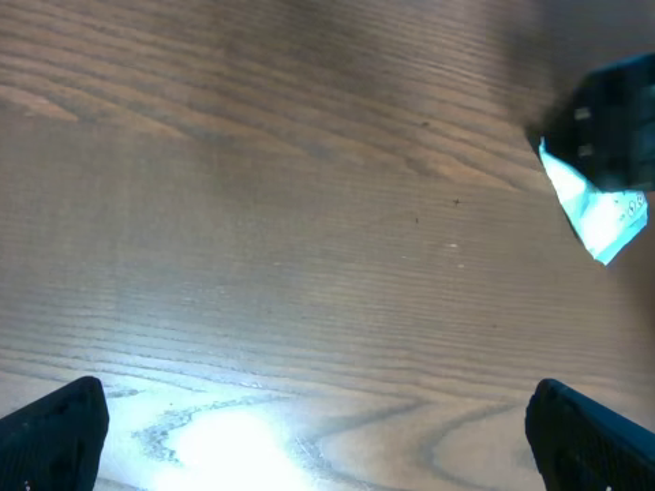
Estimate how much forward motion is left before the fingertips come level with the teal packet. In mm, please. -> About 283 millimeters, forward only.
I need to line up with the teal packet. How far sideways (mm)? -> I'd say 253 millimeters to the right.
